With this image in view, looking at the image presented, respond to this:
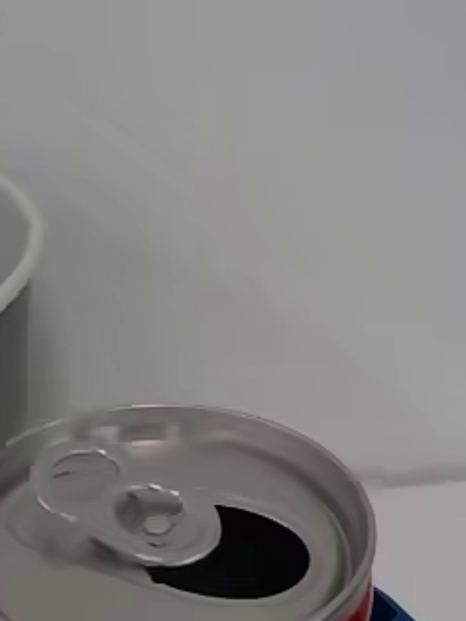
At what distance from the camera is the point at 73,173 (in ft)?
1.198

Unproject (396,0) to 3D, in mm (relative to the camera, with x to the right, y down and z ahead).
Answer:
(72, -138, 354)

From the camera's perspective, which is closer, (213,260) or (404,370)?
(213,260)

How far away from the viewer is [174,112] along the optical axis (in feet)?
1.181

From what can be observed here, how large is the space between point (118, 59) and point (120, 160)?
47 mm

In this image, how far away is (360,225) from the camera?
0.409 m

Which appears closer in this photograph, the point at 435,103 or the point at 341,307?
the point at 435,103

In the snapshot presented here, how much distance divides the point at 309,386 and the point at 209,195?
13.6 cm

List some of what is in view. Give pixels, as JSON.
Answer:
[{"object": "red can", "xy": [162, 620]}]

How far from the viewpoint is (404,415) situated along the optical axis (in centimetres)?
48.1

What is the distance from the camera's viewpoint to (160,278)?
1.320 feet

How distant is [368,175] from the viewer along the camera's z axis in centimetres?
39.6

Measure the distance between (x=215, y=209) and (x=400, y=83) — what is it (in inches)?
4.12

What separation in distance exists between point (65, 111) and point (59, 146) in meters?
0.017

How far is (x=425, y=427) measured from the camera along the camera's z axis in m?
0.489

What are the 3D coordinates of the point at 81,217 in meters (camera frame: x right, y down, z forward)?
(-0.074, -0.046, 0.377)

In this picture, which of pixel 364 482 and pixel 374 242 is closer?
pixel 374 242

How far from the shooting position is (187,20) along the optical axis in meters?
0.340
